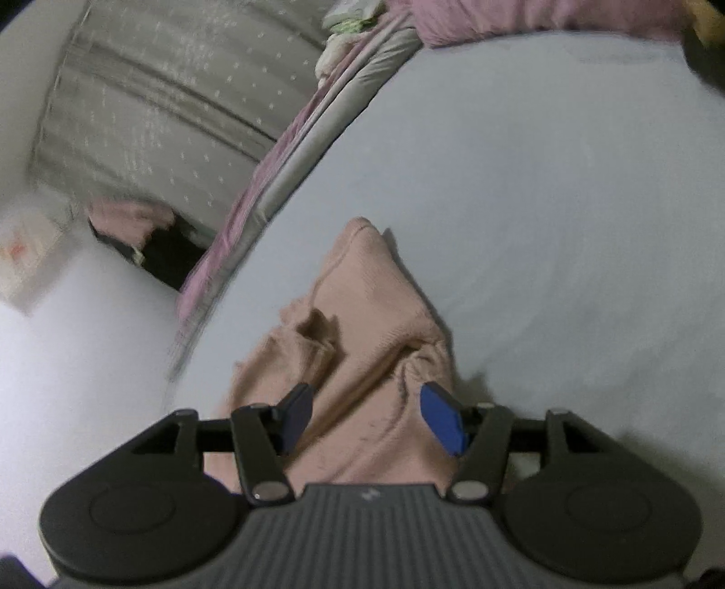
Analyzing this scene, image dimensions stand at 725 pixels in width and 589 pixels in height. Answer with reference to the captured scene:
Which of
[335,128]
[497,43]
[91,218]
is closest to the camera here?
[497,43]

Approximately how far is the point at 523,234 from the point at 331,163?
58.5 cm

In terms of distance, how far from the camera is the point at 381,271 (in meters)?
0.264

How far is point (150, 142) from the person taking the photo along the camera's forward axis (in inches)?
72.10

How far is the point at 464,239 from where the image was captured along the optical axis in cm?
24.0

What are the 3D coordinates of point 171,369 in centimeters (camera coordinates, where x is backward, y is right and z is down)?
(-132.6, -90.5, 26.6)

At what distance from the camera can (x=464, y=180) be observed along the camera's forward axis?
0.270 metres

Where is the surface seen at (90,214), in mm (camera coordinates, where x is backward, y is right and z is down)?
(-1980, -2310, -801)

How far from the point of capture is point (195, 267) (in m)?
2.385

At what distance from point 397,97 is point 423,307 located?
52.0 cm

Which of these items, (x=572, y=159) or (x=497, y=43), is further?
(x=497, y=43)

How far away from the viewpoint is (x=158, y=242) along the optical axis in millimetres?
2209

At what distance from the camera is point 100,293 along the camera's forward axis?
1931mm

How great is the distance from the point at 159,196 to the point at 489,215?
8.788 ft

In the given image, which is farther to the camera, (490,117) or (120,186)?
(120,186)

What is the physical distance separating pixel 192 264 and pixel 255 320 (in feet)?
7.133

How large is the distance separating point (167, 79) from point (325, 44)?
1.102 meters

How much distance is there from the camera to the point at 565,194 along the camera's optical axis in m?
0.177

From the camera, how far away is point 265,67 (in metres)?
1.658

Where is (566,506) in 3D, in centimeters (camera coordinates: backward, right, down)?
(-4.5, 3.5, 3.5)

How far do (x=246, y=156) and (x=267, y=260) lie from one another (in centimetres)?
173.2

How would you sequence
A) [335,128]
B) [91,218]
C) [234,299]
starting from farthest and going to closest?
[91,218] > [234,299] > [335,128]

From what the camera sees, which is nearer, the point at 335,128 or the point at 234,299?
the point at 335,128
